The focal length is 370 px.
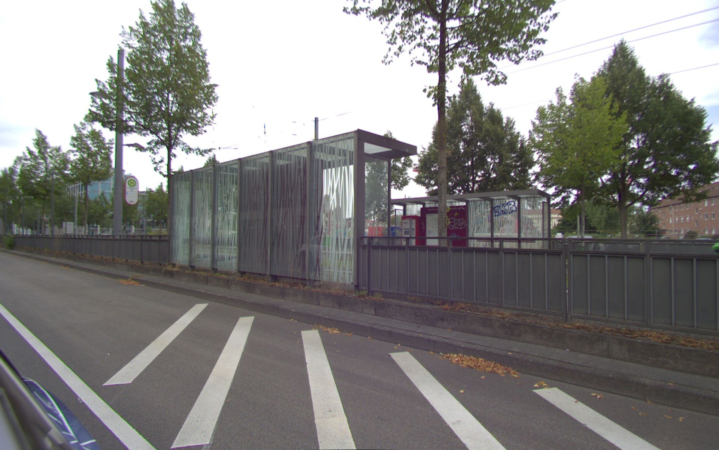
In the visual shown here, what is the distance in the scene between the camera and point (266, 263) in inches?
318

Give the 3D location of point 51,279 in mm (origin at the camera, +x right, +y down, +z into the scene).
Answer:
(-9905, 1774, 12227)

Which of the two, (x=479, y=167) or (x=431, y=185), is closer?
(x=479, y=167)

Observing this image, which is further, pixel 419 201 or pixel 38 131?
pixel 38 131

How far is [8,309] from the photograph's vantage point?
7223 mm

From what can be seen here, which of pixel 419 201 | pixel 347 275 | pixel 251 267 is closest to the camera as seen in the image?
pixel 347 275

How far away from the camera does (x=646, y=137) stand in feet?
68.0

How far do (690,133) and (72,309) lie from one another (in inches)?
1073

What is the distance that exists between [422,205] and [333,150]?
42.6 feet

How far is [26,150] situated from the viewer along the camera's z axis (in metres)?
24.2

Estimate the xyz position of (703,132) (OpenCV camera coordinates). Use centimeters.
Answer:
(1801, -459, 1926)

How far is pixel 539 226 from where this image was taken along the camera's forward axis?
1596 cm

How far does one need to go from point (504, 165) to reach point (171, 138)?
867 inches

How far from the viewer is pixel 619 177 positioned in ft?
77.2

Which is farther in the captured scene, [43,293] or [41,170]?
[41,170]

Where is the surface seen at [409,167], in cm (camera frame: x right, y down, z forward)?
(300, -294, 2009)

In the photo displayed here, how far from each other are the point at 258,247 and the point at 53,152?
2577cm

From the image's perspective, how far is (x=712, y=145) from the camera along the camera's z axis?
19437 millimetres

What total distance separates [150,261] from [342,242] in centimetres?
837

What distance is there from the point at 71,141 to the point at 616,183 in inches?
1247

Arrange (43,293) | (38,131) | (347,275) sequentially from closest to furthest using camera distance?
(347,275) → (43,293) → (38,131)

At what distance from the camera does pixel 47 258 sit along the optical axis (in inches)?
788

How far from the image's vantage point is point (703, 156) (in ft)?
63.5
